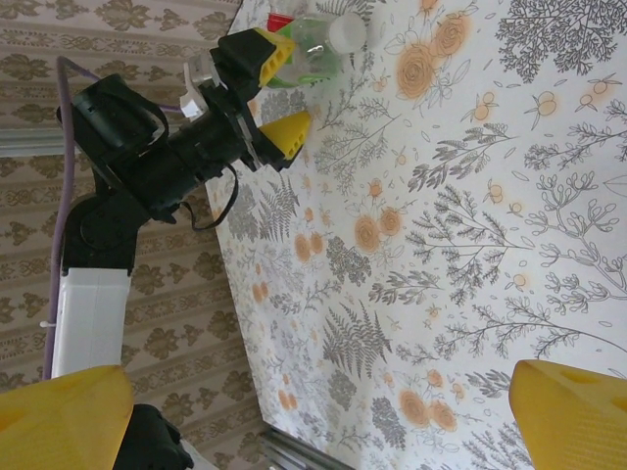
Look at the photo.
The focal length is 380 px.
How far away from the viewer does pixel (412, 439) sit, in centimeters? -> 42 centimeters
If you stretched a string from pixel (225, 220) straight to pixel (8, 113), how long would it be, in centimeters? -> 43 centimeters
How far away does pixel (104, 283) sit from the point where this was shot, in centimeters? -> 34 centimeters
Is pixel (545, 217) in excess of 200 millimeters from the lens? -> Yes
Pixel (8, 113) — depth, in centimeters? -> 69 centimeters
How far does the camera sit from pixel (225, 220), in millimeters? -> 797 millimeters
